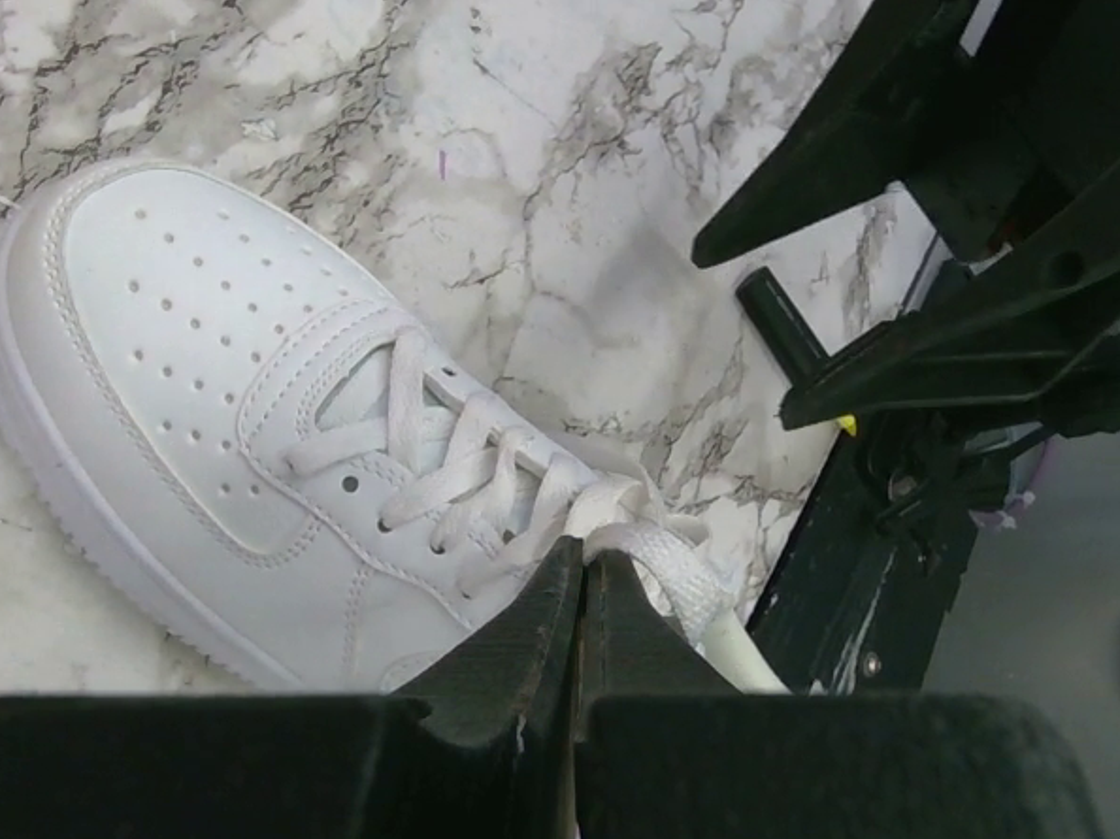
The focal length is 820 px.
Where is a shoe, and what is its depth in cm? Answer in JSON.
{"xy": [308, 493], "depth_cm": 19.5}
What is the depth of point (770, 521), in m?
0.393
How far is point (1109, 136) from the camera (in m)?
0.194
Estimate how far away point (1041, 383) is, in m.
0.236
